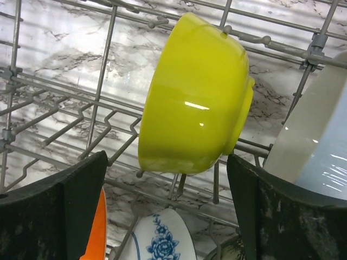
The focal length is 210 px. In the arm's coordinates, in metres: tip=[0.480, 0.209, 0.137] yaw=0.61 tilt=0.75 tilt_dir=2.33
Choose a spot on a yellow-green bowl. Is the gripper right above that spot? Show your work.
Yellow-green bowl: pixel (195, 97)
Where the gripper would land: (166, 159)
Error right in the image ≈ 0.022 m
Error up in the image ≈ 0.042 m
Image right, in the arm's axes = (cos(yaw), sin(yaw)) = (cos(0.61), sin(0.61)) = (0.820, 0.573)
Image up, in the arm's axes = (-sin(yaw), cos(yaw)) = (-0.573, 0.820)
Move = error right × image right + error up × image up = 0.022 × (0.820, 0.573) + 0.042 × (-0.573, 0.820) = (-0.006, 0.047) m
Goal = tip + move = (0.480, 0.209) + (-0.006, 0.047) = (0.474, 0.256) m
Distance to move = √((-0.006)² + 0.047²) = 0.047 m
Lined up (within 0.02 m)? 0.047 ≥ 0.02, so no
